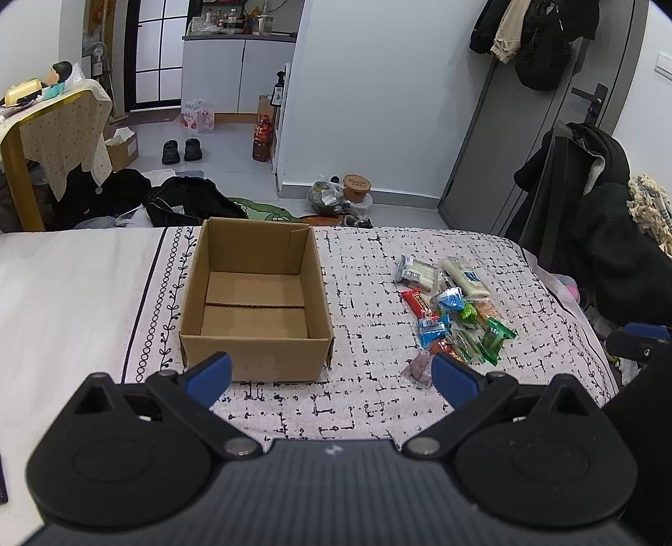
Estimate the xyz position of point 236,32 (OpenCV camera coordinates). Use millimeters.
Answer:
(-750, -1927, 1774)

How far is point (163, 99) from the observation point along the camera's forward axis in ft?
7.666

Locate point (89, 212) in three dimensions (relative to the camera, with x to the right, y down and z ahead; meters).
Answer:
(-1.080, -0.300, 1.052)

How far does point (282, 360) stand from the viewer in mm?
317

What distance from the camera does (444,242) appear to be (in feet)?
2.069

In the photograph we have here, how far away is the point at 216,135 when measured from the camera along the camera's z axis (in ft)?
6.619

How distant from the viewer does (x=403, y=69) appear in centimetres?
118.0

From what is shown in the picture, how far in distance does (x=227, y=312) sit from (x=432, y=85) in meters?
1.433

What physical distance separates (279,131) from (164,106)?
1.849 m

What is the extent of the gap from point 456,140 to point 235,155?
1329mm

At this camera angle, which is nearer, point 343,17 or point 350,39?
point 343,17

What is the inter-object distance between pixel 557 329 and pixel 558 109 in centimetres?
97.7

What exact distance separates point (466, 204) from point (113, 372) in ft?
5.383

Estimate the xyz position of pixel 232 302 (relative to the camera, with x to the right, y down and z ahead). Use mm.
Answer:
(-145, 32, 433)

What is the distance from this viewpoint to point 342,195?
1453 millimetres

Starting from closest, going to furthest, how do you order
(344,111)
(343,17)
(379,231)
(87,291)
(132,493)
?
(132,493)
(87,291)
(379,231)
(343,17)
(344,111)

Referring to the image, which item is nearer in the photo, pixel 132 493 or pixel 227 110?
pixel 132 493

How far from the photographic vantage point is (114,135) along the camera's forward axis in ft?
4.772

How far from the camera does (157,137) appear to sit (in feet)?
6.256

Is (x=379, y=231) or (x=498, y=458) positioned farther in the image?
(x=379, y=231)

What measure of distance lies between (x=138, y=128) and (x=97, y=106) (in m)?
1.931

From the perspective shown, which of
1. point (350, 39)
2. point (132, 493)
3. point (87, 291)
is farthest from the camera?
point (350, 39)

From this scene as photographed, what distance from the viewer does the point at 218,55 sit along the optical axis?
182.6 cm
